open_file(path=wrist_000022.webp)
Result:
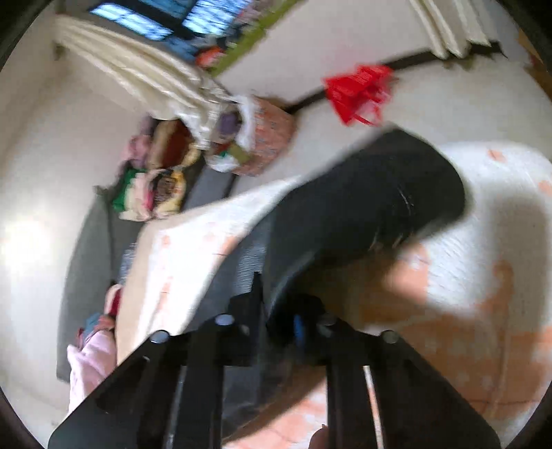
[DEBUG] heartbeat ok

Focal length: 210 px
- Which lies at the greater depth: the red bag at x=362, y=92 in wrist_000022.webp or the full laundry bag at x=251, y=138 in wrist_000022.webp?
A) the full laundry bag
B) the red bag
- A) the full laundry bag
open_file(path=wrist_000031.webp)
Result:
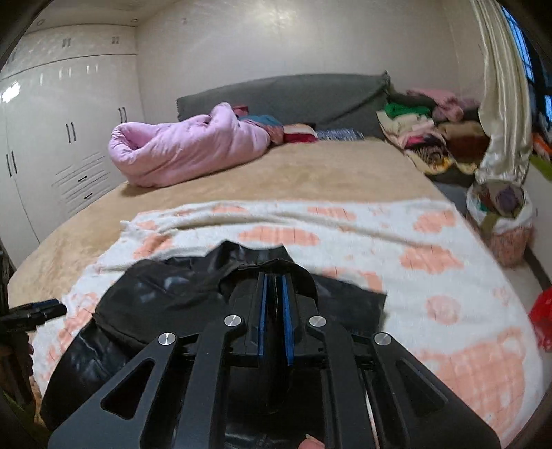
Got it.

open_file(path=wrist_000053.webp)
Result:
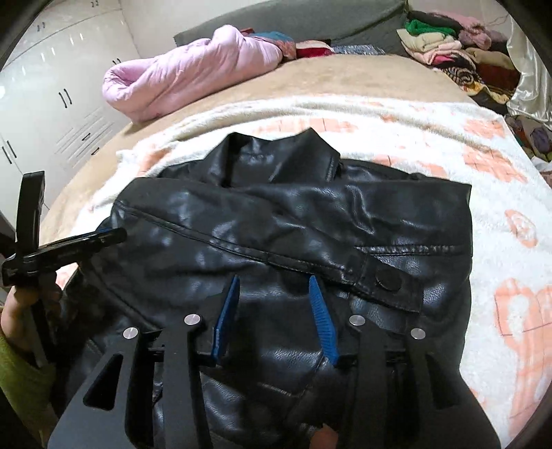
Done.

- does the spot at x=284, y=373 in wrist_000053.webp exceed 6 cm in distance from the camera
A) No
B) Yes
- B) Yes
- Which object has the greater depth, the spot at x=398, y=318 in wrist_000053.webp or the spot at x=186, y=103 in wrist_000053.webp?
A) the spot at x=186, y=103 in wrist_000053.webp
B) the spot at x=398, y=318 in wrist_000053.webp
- A) the spot at x=186, y=103 in wrist_000053.webp
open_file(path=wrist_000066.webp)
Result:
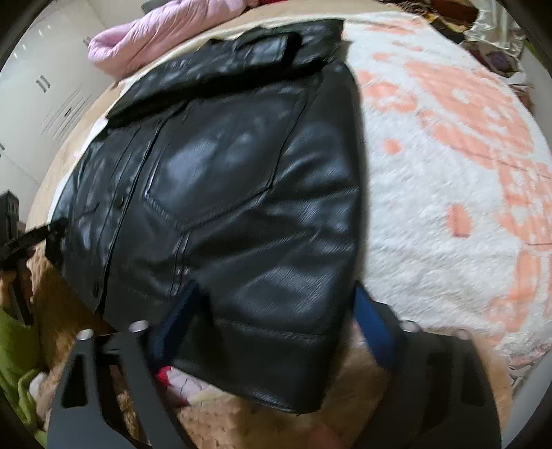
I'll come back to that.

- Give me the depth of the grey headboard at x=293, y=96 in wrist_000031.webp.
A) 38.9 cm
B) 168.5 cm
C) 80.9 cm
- B) 168.5 cm
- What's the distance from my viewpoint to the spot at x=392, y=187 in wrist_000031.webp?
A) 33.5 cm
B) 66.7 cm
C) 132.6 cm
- B) 66.7 cm
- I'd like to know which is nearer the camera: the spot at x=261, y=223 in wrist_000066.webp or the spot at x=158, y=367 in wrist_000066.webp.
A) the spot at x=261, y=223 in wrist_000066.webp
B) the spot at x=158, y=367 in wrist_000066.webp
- B) the spot at x=158, y=367 in wrist_000066.webp
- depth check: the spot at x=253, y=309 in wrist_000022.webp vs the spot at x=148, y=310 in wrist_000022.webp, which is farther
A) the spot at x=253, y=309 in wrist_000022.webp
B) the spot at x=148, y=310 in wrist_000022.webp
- B) the spot at x=148, y=310 in wrist_000022.webp
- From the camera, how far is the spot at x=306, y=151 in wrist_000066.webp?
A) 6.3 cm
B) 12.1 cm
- B) 12.1 cm
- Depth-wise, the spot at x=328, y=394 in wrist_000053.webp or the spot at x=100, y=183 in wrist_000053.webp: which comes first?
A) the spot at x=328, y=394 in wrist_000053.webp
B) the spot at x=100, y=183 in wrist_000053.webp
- A) the spot at x=328, y=394 in wrist_000053.webp
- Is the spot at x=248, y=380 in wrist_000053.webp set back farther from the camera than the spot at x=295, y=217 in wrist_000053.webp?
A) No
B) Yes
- A) No
